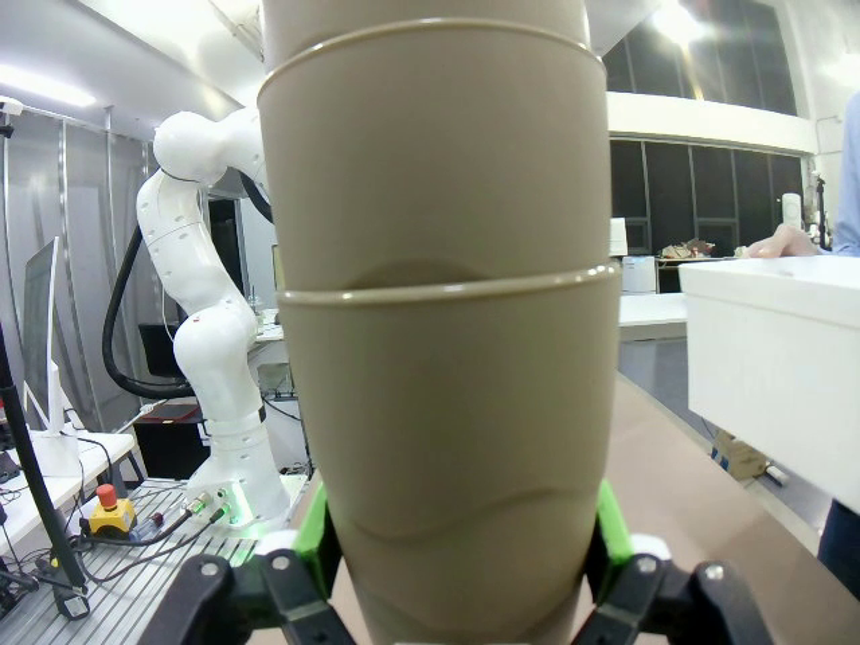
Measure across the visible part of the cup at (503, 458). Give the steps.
Physical span ≈ 6.5 cm
Edges: (321, 473), (605, 450)
Apparent span = √((605 - 321)² + (473 - 450)²) = 285 px
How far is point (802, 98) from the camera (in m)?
4.360
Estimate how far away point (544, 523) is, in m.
0.097
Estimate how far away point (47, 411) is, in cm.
70.5
